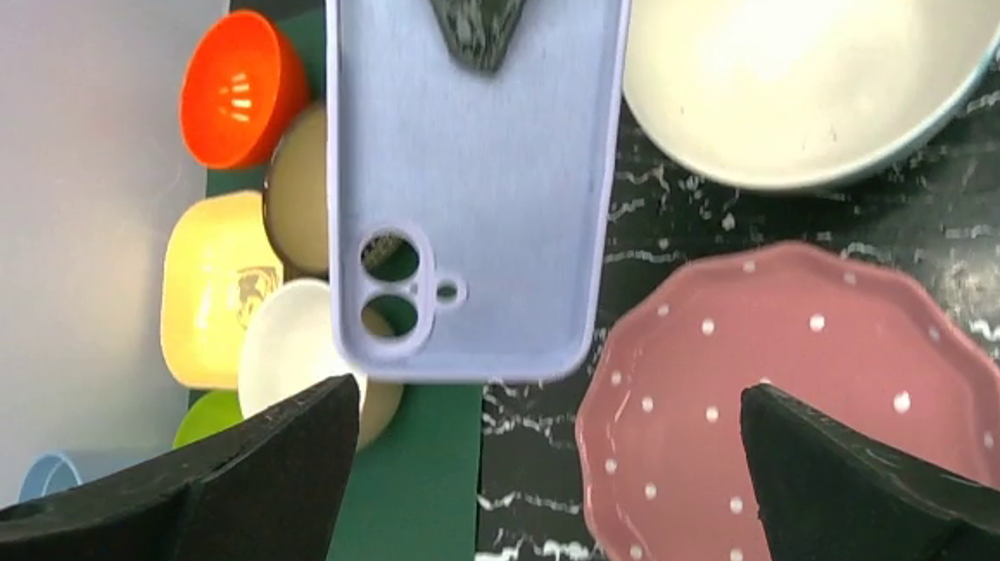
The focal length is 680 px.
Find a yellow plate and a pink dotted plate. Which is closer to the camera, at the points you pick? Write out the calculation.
Yellow plate: pixel (225, 268), depth ≈ 53.4 cm
Pink dotted plate: pixel (847, 334), depth ≈ 30.4 cm
Compare the depths: 30.4 < 53.4
Closer: pink dotted plate
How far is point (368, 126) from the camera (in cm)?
17.5
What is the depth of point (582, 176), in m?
0.188
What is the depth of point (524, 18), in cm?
17.2
